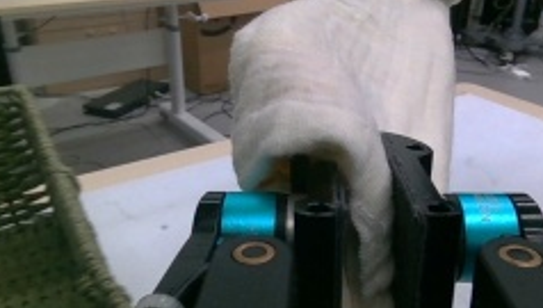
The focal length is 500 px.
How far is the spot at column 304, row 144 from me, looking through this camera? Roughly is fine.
9 centimeters
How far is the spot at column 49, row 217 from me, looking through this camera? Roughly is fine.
41 centimeters
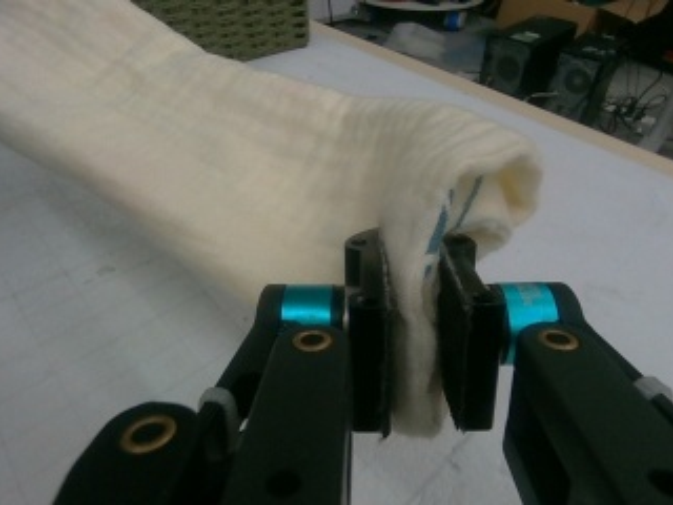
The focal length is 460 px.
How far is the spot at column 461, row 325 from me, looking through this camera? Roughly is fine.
8 centimeters
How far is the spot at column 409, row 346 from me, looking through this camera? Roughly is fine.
9 centimeters
